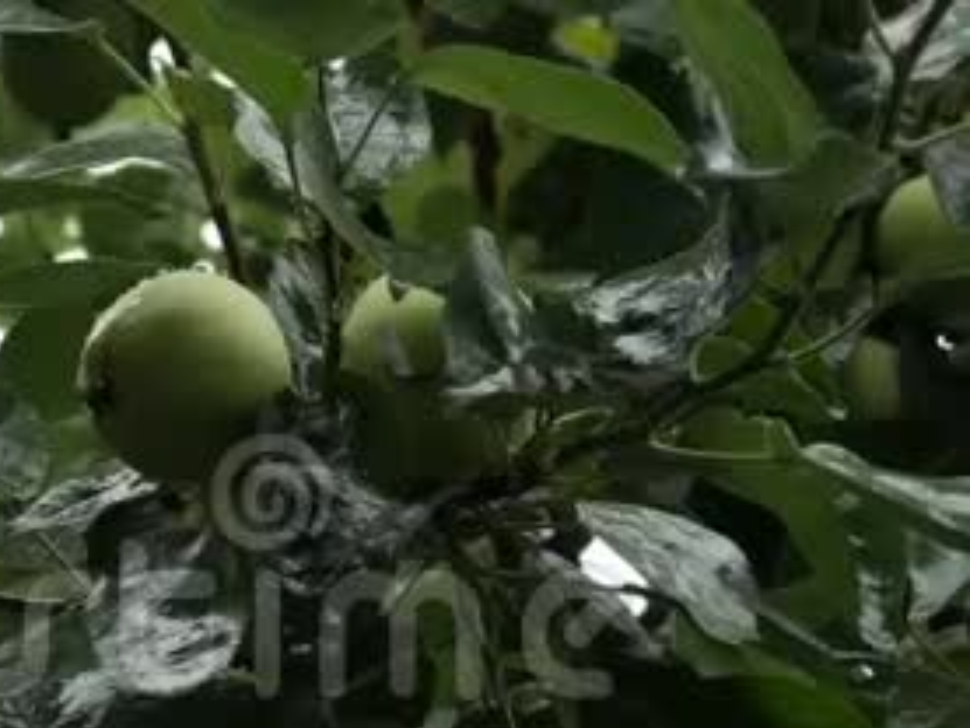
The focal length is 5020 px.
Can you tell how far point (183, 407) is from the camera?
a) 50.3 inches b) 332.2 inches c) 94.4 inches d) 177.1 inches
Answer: a
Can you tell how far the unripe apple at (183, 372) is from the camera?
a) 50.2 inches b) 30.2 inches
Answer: a
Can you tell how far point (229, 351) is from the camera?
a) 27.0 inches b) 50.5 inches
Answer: b
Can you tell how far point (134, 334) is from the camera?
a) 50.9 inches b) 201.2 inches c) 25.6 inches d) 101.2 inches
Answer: a
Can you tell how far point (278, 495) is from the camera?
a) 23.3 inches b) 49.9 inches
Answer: b
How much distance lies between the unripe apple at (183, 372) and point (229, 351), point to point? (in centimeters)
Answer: 1.5 centimeters.
